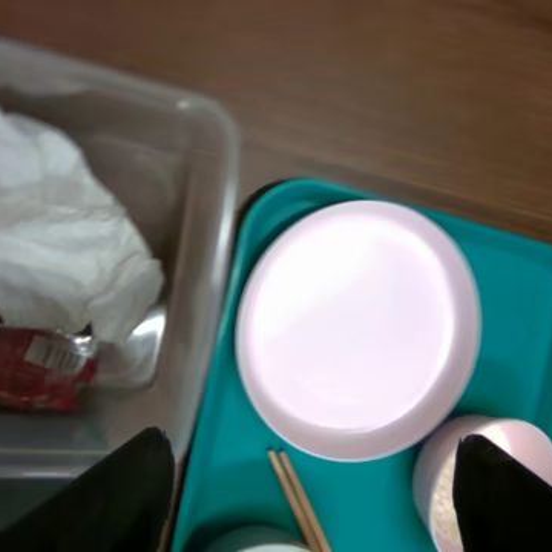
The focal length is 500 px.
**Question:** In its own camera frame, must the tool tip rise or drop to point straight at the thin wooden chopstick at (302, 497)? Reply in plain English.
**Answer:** Direction: down.

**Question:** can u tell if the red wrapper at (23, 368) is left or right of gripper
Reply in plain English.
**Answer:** I'd say left.

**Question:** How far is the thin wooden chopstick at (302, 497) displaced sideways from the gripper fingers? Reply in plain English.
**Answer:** Just about 0.009m left.

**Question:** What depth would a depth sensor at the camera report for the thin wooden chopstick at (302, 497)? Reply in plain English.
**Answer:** The depth is 0.364m.

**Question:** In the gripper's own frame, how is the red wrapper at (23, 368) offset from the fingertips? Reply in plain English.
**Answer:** It's 0.169m left, 0.102m down and 0.163m forward in the gripper's frame.

